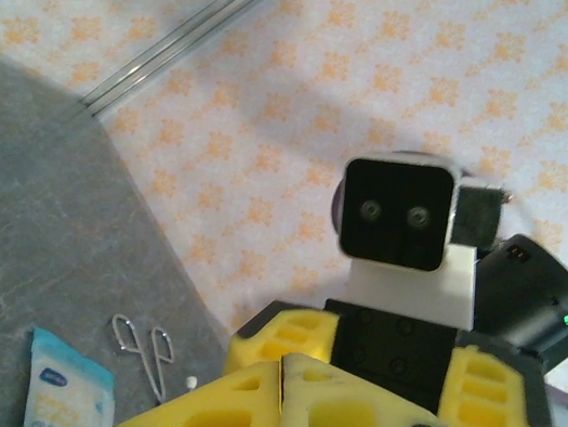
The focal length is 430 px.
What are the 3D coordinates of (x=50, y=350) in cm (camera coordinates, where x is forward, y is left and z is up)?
(34.6, 19.3, -11.3)

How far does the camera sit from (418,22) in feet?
2.374

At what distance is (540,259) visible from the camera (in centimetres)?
21.7

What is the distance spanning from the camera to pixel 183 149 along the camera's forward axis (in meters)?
0.778

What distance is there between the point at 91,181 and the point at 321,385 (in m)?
0.600

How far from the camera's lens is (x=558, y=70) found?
0.677 meters

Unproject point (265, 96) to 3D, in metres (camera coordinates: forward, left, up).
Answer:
(0.759, 0.033, 0.206)

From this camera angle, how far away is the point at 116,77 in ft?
2.541

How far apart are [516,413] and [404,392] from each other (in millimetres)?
55

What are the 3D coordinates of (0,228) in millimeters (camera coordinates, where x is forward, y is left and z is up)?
(386, 260, -13)

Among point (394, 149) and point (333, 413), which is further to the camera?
point (394, 149)

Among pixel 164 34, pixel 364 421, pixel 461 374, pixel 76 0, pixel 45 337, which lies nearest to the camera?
pixel 364 421

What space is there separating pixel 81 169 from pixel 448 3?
2.108ft

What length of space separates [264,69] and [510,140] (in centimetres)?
43.0

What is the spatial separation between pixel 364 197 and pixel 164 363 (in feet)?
1.359

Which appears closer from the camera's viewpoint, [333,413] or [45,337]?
[333,413]

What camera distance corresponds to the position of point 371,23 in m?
0.737

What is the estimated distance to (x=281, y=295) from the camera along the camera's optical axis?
728mm

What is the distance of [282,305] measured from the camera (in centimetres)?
15.9

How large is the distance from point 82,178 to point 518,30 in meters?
0.713

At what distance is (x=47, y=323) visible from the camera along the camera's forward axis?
1.210 feet

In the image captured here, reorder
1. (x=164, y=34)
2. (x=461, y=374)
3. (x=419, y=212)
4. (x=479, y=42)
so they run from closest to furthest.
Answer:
(x=461, y=374) → (x=419, y=212) → (x=479, y=42) → (x=164, y=34)

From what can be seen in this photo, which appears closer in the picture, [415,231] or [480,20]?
[415,231]
